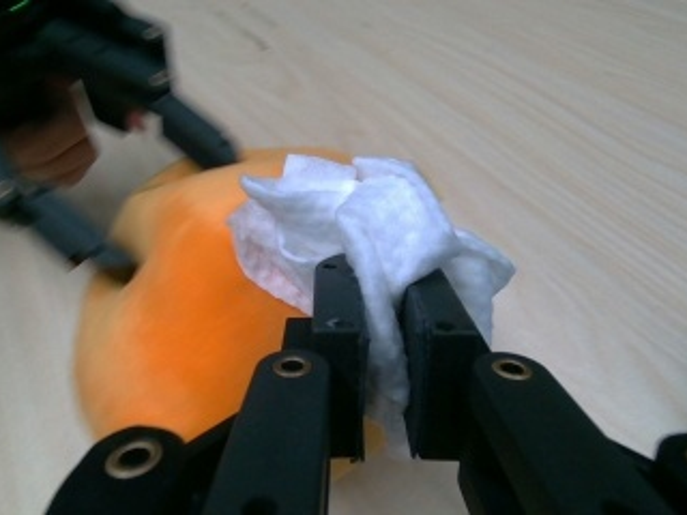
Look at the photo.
Estimate the distance between the camera and the orange plush @ <164, 322>. Measure in centimeters. -> 10.9 cm
Taking 20 cm as the threshold, is the crumpled white wipe @ <368, 230> beyond it from the camera? -> No
Does the camera see pixel <142, 322> from a shorter distance than pixel <71, 423>? -> Yes
How far does pixel <679, 63> lie from the point of view of this shot, in centimeters? -> 31.6 cm
distance camera pixel <430, 438>
Measure in centimeters. -> 7.7 cm
Could you estimate how far pixel <393, 342> is from the camera, in centimeters? -> 8.7 cm
